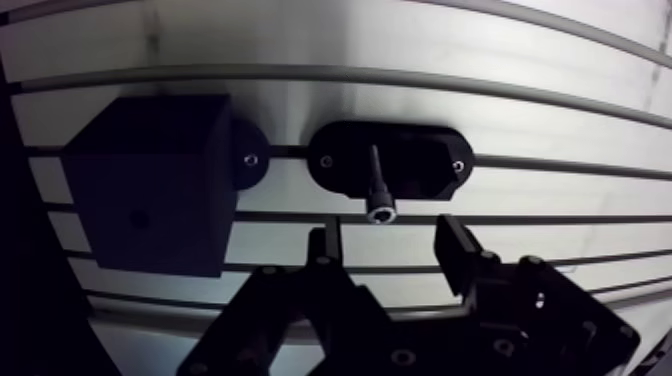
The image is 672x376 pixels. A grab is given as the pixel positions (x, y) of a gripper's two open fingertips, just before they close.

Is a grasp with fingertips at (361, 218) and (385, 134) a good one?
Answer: Yes

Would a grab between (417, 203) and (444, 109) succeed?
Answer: Yes

